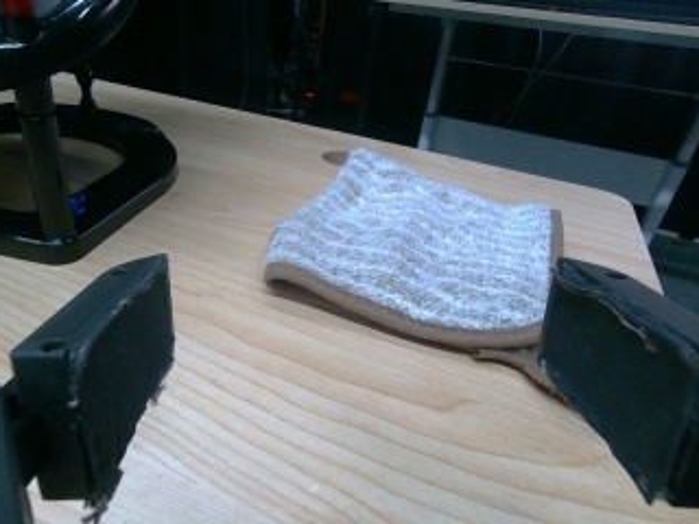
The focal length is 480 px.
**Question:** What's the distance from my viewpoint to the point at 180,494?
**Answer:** 5.8 inches

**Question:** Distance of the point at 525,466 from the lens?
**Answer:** 7.0 inches

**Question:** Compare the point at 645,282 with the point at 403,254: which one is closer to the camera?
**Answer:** the point at 403,254

